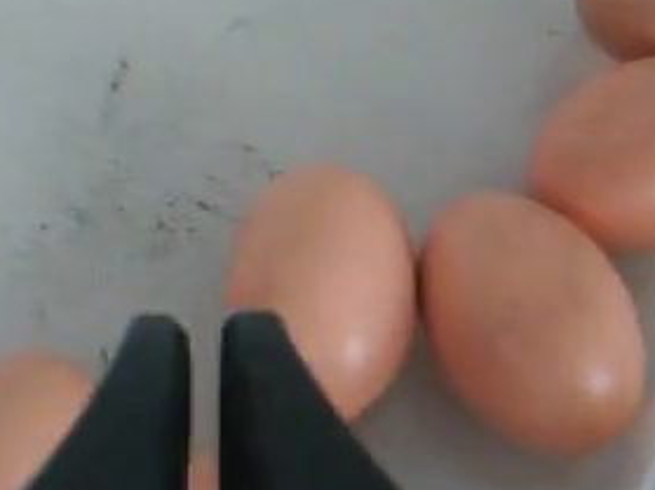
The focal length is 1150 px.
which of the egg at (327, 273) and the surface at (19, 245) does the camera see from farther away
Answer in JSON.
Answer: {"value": "surface at (19, 245)"}
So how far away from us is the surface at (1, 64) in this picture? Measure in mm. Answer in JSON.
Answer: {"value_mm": 313}
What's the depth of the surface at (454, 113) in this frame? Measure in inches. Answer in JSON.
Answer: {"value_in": 12.4}
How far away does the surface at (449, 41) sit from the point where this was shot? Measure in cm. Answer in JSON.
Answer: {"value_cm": 32.4}
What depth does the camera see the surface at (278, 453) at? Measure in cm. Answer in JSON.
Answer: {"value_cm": 9.1}
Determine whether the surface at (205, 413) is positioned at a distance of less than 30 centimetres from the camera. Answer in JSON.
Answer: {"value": true}
